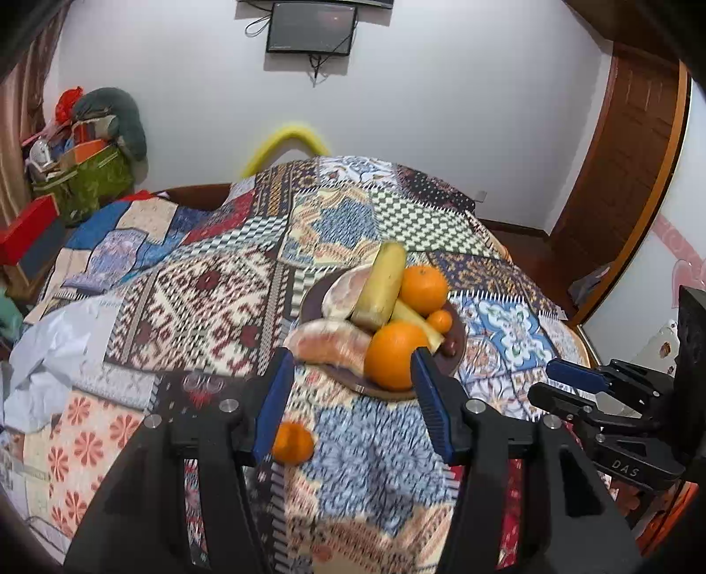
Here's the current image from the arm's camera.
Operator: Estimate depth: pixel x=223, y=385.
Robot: 221mm.
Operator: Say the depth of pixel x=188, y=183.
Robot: 1292mm.
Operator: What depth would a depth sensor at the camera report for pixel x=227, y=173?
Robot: 1322mm.
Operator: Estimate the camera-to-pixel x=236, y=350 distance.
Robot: 246mm.
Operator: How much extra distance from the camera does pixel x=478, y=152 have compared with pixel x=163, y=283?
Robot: 1150mm.
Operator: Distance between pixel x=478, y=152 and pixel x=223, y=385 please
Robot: 1792mm.
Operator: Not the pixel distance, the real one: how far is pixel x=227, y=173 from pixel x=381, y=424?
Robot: 1523mm.
